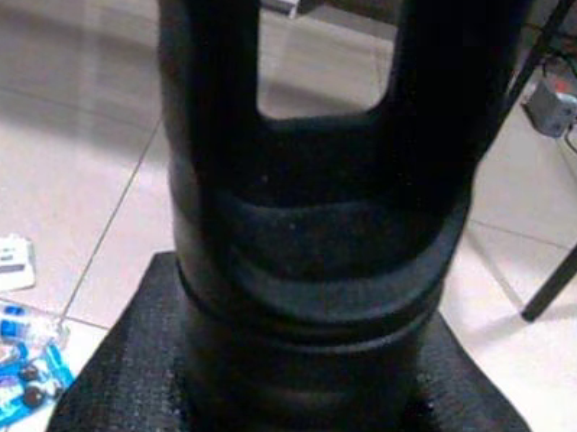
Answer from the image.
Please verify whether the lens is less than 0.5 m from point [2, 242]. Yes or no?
no
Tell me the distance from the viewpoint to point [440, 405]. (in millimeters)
About 63 mm.
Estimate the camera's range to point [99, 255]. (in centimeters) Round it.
Approximately 92 cm.
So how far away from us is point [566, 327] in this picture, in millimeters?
Roughly 1117 mm.
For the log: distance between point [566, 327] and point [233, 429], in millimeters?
About 1190 mm, straight-line.
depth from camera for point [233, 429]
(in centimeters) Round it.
6 cm, roughly.
